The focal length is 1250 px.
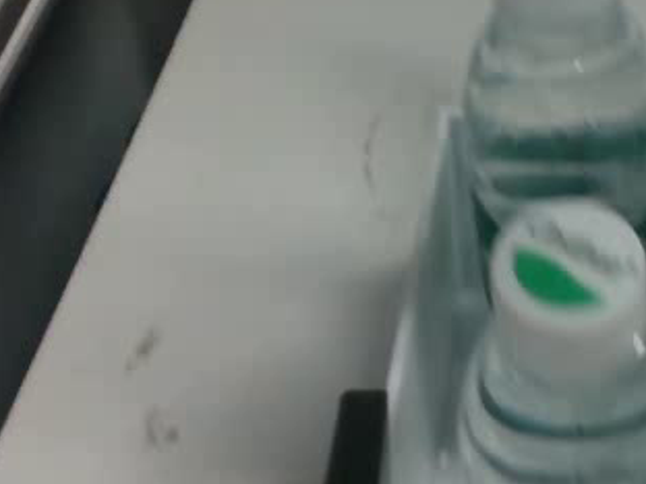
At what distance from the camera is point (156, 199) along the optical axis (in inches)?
20.90

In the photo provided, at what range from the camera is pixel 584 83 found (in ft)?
1.070

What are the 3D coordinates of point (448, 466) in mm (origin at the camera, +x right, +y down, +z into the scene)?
(43, 77, 432)

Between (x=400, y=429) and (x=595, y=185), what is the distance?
95 mm

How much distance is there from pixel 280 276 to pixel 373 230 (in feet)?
0.135

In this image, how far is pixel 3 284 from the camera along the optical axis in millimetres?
816

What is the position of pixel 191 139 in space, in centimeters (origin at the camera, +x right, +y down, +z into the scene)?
(-5.6, -4.4, 54.8)

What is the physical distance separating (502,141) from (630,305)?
0.357 ft

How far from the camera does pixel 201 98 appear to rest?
0.561 m

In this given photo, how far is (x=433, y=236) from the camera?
1.359 feet

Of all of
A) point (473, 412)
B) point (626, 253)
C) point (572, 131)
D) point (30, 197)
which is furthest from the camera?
point (30, 197)

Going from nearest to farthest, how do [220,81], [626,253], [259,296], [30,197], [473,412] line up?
1. [626,253]
2. [473,412]
3. [259,296]
4. [220,81]
5. [30,197]

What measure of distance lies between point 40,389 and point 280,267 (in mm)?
100

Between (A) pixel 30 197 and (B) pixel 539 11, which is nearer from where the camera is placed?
(B) pixel 539 11

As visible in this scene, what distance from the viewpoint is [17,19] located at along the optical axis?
0.740 m

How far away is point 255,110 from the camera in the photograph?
0.550 m

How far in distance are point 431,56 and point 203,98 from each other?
102 millimetres

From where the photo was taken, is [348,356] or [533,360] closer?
[533,360]

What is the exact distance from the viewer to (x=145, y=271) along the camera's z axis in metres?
0.509

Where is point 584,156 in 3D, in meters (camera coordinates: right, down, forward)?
(0.072, -0.024, 0.338)

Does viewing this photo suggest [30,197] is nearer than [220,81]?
No

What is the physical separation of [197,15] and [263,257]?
0.150 metres

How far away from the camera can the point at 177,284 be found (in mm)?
503
